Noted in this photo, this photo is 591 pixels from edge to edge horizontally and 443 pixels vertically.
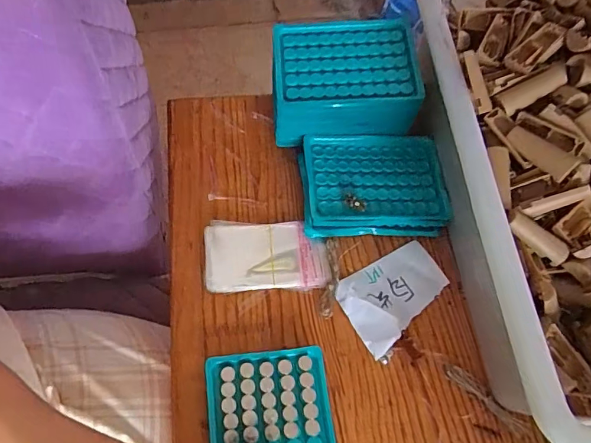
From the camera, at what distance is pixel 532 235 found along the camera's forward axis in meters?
0.334

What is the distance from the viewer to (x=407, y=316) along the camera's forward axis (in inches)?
15.89

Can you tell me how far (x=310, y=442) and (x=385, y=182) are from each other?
9.35 inches

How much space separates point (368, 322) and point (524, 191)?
16.1 cm

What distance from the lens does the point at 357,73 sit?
0.420 meters

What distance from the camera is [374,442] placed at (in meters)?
0.363

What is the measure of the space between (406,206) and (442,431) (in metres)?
0.192

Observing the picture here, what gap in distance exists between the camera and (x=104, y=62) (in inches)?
13.11

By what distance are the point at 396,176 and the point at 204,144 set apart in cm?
19.5

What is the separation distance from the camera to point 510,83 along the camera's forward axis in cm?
35.6

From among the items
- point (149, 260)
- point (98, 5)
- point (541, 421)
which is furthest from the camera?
point (149, 260)

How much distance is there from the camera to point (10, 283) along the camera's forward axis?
486mm

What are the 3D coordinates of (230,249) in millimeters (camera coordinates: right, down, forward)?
(-59, 26, 409)

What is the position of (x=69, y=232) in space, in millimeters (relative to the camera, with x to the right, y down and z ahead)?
(-220, 11, 427)

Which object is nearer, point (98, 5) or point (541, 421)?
point (541, 421)

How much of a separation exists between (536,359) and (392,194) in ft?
0.622

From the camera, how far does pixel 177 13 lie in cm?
123.5

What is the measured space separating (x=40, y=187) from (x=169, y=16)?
3.375 feet

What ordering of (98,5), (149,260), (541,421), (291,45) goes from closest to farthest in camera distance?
1. (541,421)
2. (98,5)
3. (291,45)
4. (149,260)

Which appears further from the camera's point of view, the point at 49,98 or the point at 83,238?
the point at 83,238

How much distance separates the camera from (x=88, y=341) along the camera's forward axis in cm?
38.2

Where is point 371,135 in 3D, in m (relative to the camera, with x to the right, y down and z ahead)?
(0.074, -0.085, 0.454)
